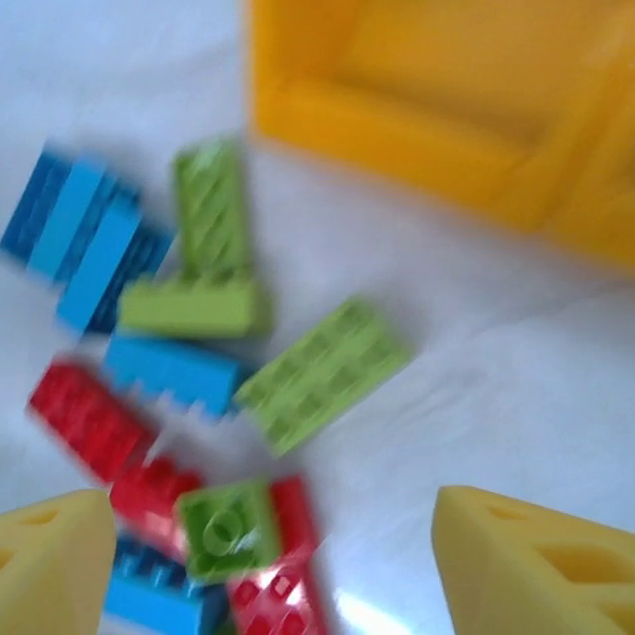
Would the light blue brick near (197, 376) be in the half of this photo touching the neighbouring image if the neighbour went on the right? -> no
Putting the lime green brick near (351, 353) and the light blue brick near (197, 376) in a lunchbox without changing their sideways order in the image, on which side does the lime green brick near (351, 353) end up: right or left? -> right
